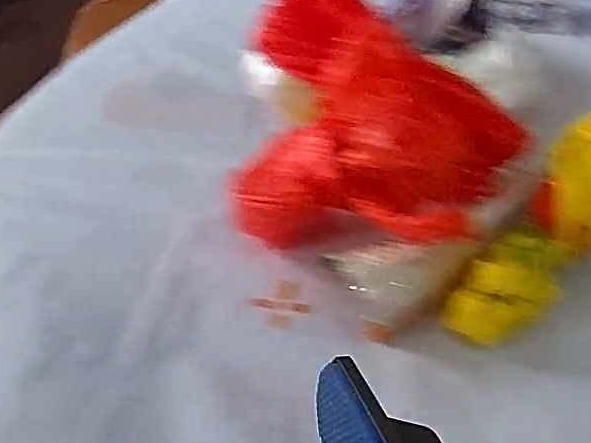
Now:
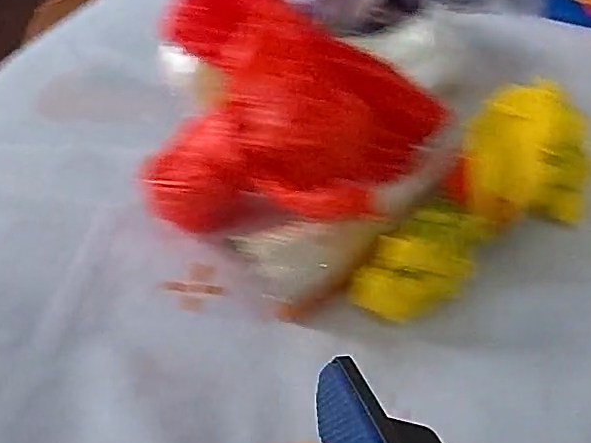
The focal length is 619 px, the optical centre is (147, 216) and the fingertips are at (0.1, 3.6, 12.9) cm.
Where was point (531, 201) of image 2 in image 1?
out of view
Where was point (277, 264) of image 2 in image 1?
[373, 285]
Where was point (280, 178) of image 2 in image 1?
[379, 198]
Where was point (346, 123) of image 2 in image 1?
[443, 145]
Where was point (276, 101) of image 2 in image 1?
[377, 121]
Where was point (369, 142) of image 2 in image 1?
[462, 165]
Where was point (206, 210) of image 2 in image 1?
[292, 226]
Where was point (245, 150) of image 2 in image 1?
[343, 169]
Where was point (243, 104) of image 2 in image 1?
[344, 122]
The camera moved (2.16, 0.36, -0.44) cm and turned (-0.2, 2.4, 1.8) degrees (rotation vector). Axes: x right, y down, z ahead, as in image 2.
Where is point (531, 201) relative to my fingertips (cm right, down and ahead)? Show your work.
Same point in image 1: out of view, so can't triangulate
Estimated depth ≈ 17.3 cm
Right of the camera ≈ 12.5 cm
Down from the camera ≈ -0.5 cm
Offset = (right, down, depth) - fingertips = (12.5, -0.5, 17.3) - (0.1, 3.6, 12.9) = (12.4, -4.1, 4.4) cm
Between the fingers? no
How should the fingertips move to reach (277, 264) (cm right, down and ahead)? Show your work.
Same point in image 1: (373, 285)
Lens distortion: too large to triangulate
Estimated depth ≈ 18.1 cm
Right of the camera = (x - centre x) · depth / focal length = (277 - 147) · 18.1 / 619 = 3.8 cm
Down from the camera = (y - centre y) · depth / focal length = (264 - 216) · 18.1 / 619 = 1.4 cm
Offset = (right, down, depth) - fingertips = (3.8, 1.4, 18.1) - (0.1, 3.6, 12.9) = (3.7, -2.2, 5.2) cm
Between the fingers? no
